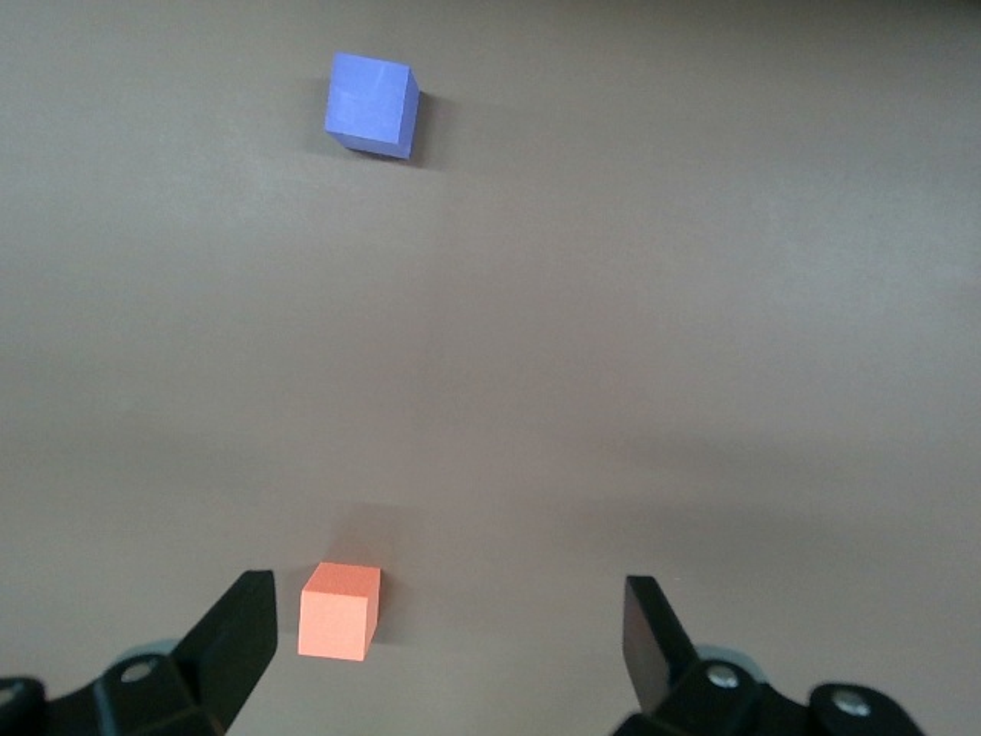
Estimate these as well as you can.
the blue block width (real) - 72mm
